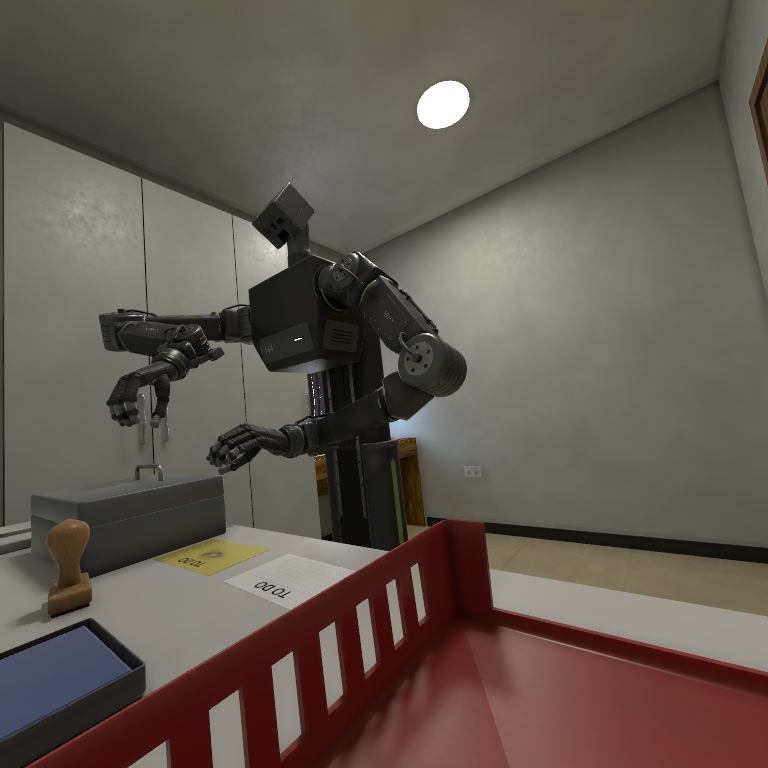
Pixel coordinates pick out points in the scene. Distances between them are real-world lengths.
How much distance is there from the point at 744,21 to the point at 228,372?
2.729m

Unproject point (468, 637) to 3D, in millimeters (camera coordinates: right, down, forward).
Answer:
(51, 153, 217)

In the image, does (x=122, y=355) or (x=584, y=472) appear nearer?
(x=122, y=355)

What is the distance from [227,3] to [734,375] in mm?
2917

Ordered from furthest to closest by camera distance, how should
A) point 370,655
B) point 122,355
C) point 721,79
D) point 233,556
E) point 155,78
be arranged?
point 721,79 → point 155,78 → point 122,355 → point 233,556 → point 370,655

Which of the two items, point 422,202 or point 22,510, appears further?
point 422,202

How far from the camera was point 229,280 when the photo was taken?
6.233 ft

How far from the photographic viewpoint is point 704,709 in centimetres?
15.1

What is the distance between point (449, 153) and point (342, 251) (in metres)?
1.438

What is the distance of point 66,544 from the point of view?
333 millimetres

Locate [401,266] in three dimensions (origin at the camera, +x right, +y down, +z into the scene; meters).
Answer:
(0.160, -1.073, 3.276)

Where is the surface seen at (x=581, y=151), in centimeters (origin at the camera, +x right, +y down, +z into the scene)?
(131.5, -154.8, 238.8)

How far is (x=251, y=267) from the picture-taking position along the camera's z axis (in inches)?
79.50

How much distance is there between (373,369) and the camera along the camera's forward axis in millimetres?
979

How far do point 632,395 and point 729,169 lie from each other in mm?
1308

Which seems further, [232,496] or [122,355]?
[232,496]

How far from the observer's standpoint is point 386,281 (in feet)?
2.311

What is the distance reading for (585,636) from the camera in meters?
0.198

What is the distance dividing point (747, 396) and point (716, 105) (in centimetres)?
161.0

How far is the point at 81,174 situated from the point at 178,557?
175.6 centimetres

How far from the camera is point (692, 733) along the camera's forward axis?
0.142m

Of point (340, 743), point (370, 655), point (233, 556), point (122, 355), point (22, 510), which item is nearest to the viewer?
point (340, 743)

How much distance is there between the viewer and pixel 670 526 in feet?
6.827
